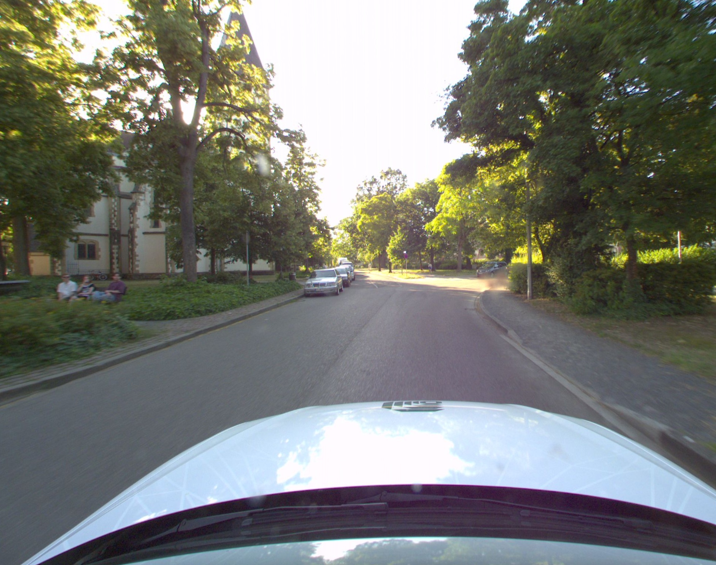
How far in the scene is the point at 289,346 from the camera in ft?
24.1

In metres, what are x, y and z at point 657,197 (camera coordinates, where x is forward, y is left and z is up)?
(7.60, -6.98, 1.94)

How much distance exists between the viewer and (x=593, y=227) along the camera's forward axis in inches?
314

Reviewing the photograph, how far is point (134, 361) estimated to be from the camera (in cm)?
690

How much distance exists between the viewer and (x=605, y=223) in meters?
7.36

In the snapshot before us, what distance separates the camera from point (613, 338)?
6224mm

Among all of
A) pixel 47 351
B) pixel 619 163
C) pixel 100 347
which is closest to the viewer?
pixel 47 351

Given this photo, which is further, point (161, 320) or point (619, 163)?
point (161, 320)

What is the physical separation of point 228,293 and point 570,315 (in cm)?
1199

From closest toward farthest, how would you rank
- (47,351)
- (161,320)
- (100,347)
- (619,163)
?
(47,351) < (100,347) < (619,163) < (161,320)

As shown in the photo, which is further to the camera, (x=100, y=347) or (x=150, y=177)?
(x=150, y=177)

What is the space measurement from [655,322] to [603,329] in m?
1.32

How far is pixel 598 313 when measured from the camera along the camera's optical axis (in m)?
8.13

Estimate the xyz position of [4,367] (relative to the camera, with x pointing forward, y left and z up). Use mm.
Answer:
(5919, 4835, -1130)

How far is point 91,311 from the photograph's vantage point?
7.62 m

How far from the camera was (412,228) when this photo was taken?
5890 cm

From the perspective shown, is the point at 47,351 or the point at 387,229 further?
the point at 387,229

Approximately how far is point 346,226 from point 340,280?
5166 cm

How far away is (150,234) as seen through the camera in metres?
41.7

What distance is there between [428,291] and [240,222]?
1192 centimetres

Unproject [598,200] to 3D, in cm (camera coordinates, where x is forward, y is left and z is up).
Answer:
(792, -571, 191)

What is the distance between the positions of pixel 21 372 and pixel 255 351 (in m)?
3.10

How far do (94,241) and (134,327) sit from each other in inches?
1679
